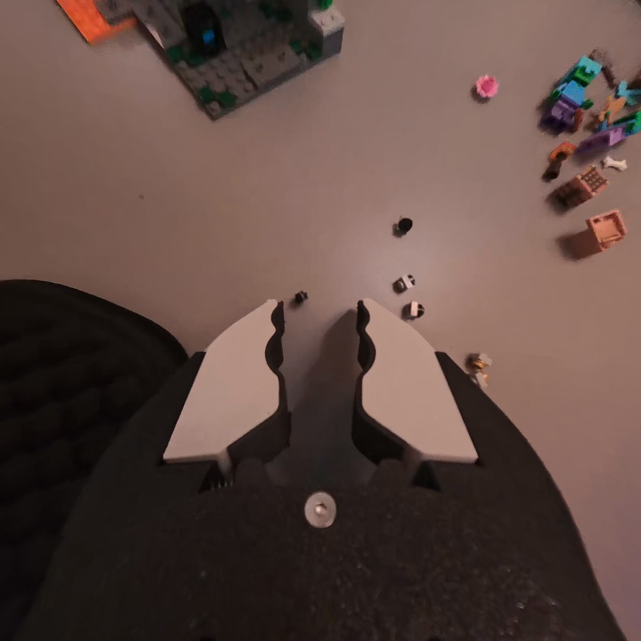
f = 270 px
**Question:** Estimate depth: the spot at (x=554, y=122). I need it in centimetres. Roughly is fine. Don't use digits.
**Answer:** eighteen centimetres

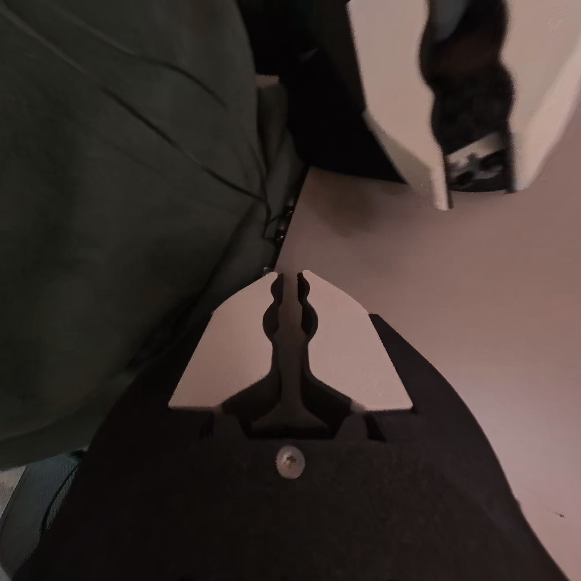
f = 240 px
**Question:** Estimate depth: the spot at (x=292, y=354). I need it in centimetres. Roughly is fine. Don't use digits.
**Answer:** sixteen centimetres

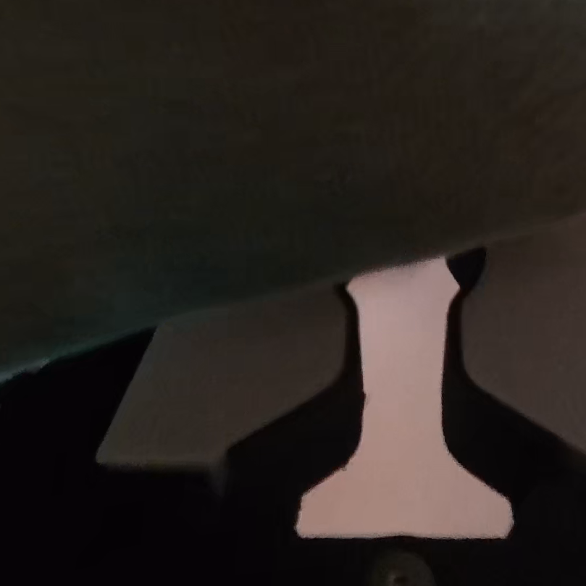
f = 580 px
**Question:** Estimate depth: the spot at (x=424, y=211). I need it in centimetres. Roughly is fine. Don't use digits.
**Answer:** six centimetres

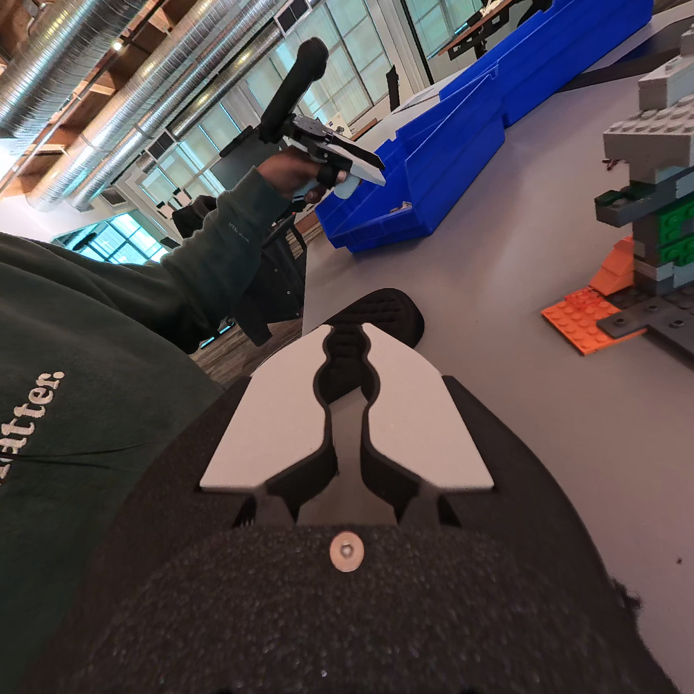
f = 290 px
**Question:** Estimate depth: the spot at (x=442, y=438). I need it in centimetres. Roughly is fine. Don't use digits.
**Answer:** seven centimetres

